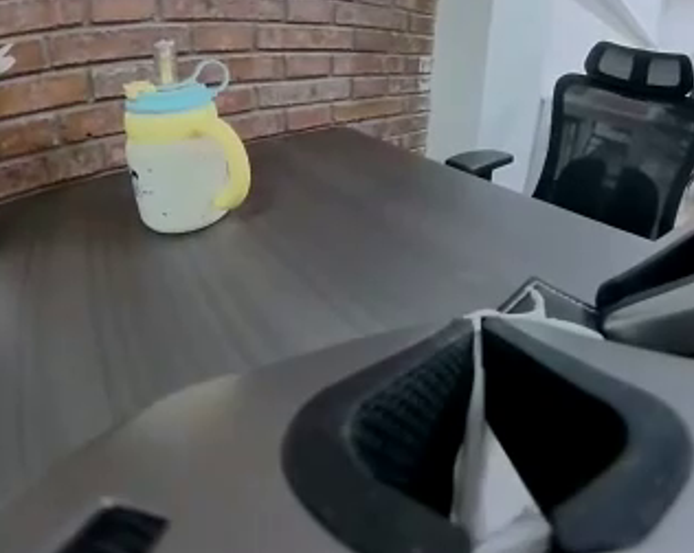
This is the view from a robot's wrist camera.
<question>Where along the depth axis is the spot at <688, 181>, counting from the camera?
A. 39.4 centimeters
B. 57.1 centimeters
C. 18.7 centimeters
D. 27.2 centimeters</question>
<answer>B.</answer>
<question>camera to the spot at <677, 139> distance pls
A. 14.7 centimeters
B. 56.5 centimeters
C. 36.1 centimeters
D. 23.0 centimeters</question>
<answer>B.</answer>
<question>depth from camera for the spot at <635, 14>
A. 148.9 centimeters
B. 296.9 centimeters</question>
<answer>A.</answer>
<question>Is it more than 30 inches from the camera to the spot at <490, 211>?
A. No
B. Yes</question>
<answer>A.</answer>
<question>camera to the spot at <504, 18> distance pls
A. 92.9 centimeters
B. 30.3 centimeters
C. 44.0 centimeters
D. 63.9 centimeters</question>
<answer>D.</answer>
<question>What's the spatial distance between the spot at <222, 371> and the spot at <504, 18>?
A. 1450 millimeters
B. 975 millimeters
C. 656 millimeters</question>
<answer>B.</answer>
